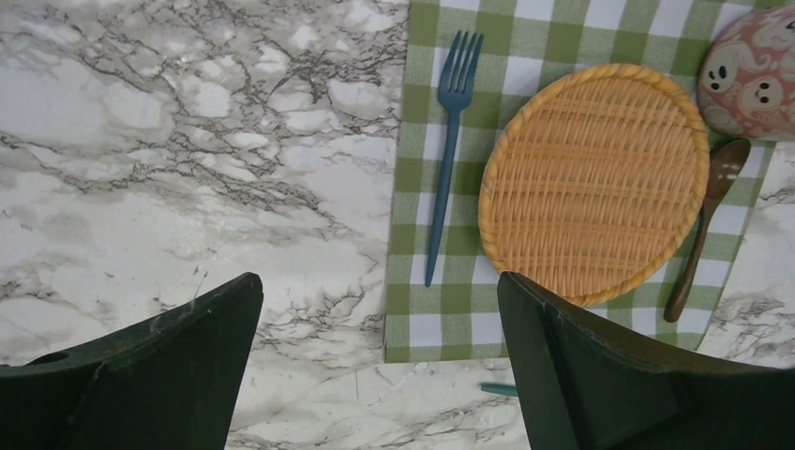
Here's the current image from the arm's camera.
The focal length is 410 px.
Prompt: With respect to the gripper, is the patterned cup at (746, 77) located on the left or on the right? Reply in plain English.
Response: To grasp the patterned cup at (746, 77), the jaws have to slide right.

Prompt: Suppose you drive the end effector forward by 300mm. Would you still come up short of the patterned cup at (746, 77)?
Response: No

Prompt: How much further along its pointing direction must the tool tip go to reach the level of the fork at (457, 80)? (Unit: millimeters) Reply in plain English.
Response: The gripper's remaining advance to be level with the fork at (457, 80) is 163mm.

